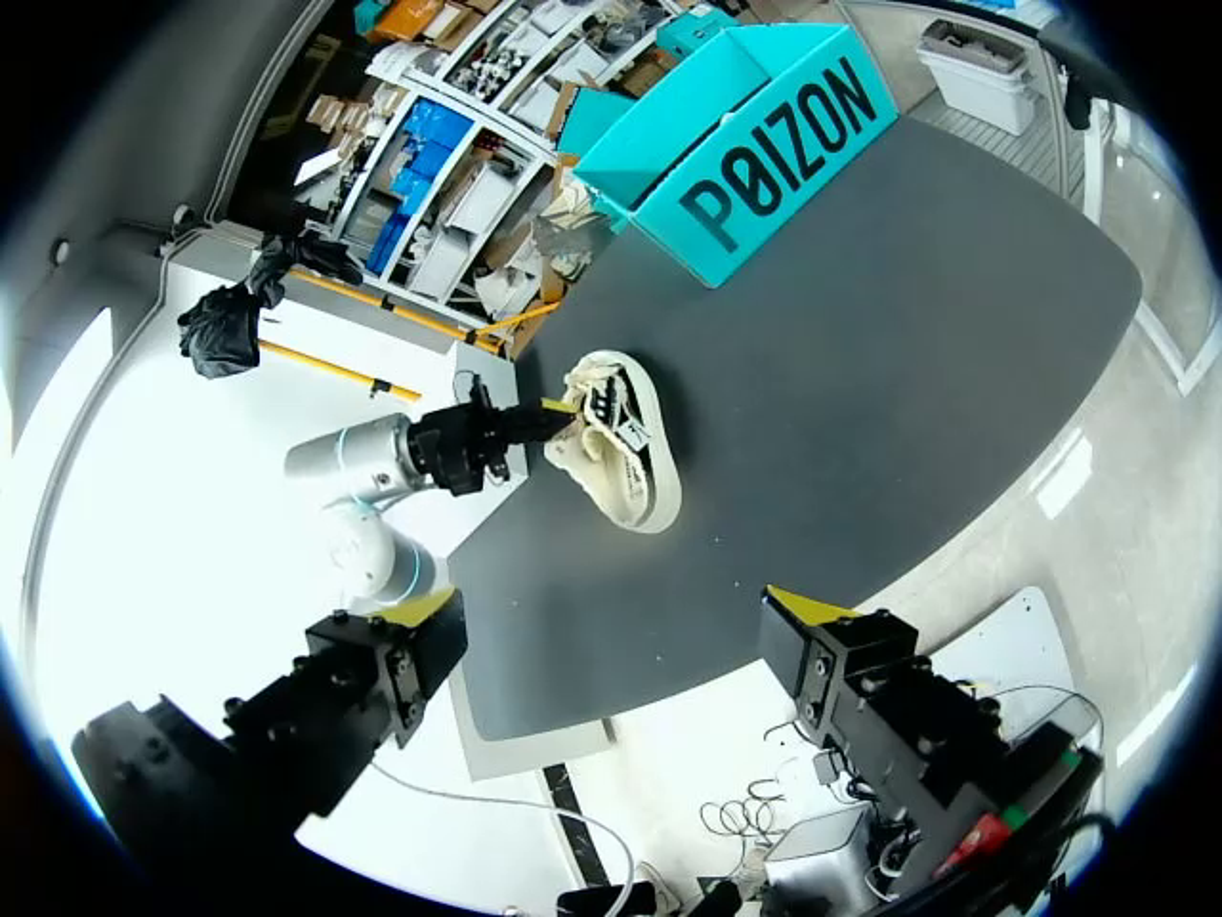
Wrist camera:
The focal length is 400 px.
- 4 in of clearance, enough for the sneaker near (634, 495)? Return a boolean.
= False
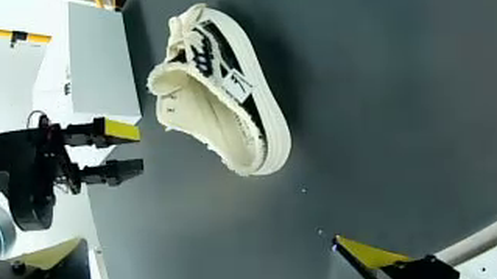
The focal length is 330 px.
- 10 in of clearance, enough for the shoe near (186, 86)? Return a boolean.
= True
